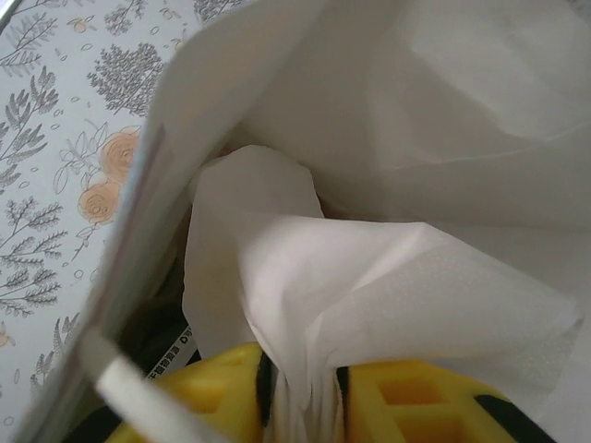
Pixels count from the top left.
Question: How far is the spot at x=133, y=137 from where the picture was taken?
Answer: 27.3 centimeters

Question: Please give distance of the spot at x=52, y=124 from the spot at x=133, y=137.
Answer: 5.7 centimeters

Question: How far from the camera would you say the spot at x=48, y=34 is?
Answer: 25.9 centimeters

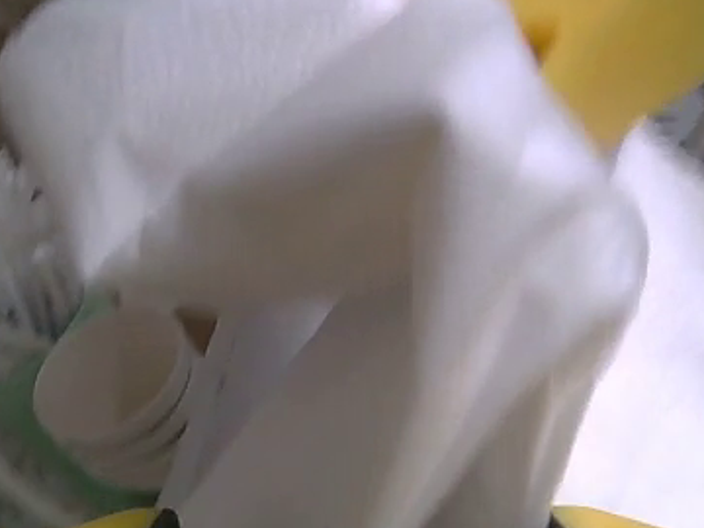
Question: How far is the spot at x=339, y=358 from where the picture was taken?
Answer: 8.4 centimeters

Question: Please give distance of the spot at x=339, y=358 from the spot at x=366, y=239.
Answer: 1.7 centimeters

Question: How far from the camera would you say the spot at x=114, y=343 is?
Answer: 42.7 centimeters

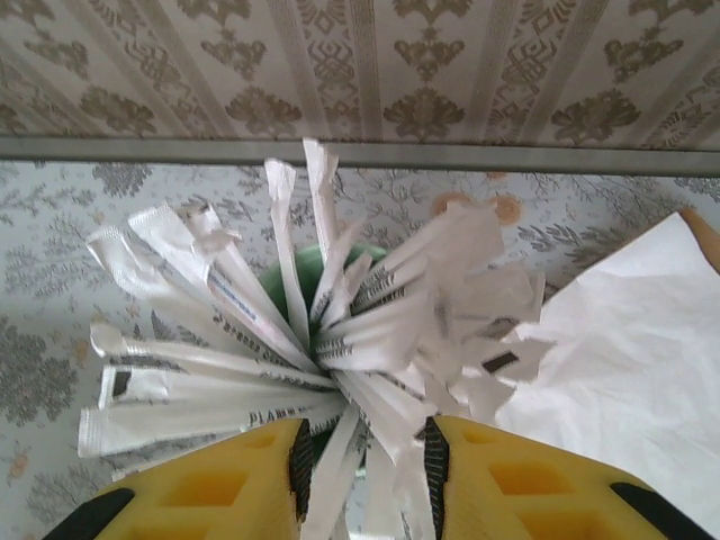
Question: How far is the spot at x=484, y=59 from where the picture was taken?
Answer: 31.3 centimeters

Question: Please give distance of the spot at x=484, y=59 from the spot at x=62, y=394.
Answer: 42.3 centimeters

Question: How far from the camera would you say the spot at x=81, y=18 is?
Answer: 30.5 centimeters

